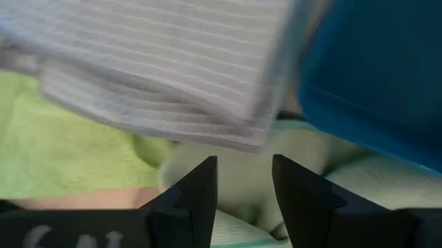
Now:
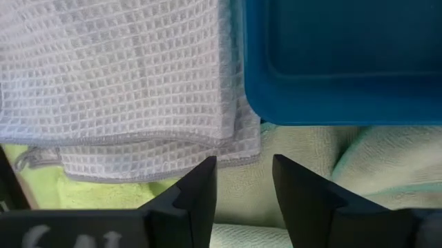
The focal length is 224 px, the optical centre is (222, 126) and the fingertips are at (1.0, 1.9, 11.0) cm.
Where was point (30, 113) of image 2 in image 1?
[25, 5]
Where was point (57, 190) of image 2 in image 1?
[14, 105]
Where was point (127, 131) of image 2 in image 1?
[135, 73]
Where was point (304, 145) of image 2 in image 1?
[299, 153]
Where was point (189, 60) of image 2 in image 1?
[238, 30]
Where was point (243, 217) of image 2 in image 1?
[225, 202]
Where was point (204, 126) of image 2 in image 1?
[227, 100]
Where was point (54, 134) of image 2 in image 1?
[48, 41]
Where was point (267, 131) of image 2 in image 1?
[275, 128]
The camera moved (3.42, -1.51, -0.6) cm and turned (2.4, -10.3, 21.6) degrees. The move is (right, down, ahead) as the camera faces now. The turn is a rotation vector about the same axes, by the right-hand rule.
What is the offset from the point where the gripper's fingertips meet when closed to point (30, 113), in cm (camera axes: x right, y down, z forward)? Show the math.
Same point in image 1: (25, 5)
Lens distortion: small
Without the rotation = (25, 5) rotated by (-2.4, 10.3, -21.6) degrees = (66, 94)
Shift in x = 66 - 30 = 36 px
Pixels from centre = 66 - 222 = -156 px
Depth = (focal length * move right - pixels from centre * move ahead) / shift = (224 * 3.42 - (-156) * (-0.6)) / 36 = (766.08 - 93.6) / 36 = 672.48 / 36 = 18.7 cm
Right of the camera ≈ -16.3 cm
Down from the camera ≈ -1.1 cm
Offset = (right, down, depth) - fingertips = (-16.3, -1.1, 18.7) - (1.0, 1.9, 11.0) = (-17.3, -3.0, 7.7) cm
Would closing now pinch that exact spot? no
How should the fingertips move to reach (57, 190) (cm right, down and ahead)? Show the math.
Same point in image 1: (14, 105)
Lens distortion: small
Without the rotation = (14, 105) rotated by (-2.4, 10.3, -21.6) degrees = (85, 178)
Shift in x = 85 - 57 = 28 px
Pixels from centre = 85 - 222 = -137 px
Depth = (focal length * move right - pixels from centre * move ahead) / shift = (224 * 3.42 - (-137) * (-0.6)) / 28 = (766.08 - 82.2) / 28 = 683.88 / 28 = 24.4 cm
Right of the camera ≈ -18.2 cm
Down from the camera ≈ 7.1 cm
Offset = (right, down, depth) - fingertips = (-18.2, 7.1, 24.4) - (1.0, 1.9, 11.0) = (-19.2, 5.2, 13.4) cm
Would closing now pinch that exact spot? no
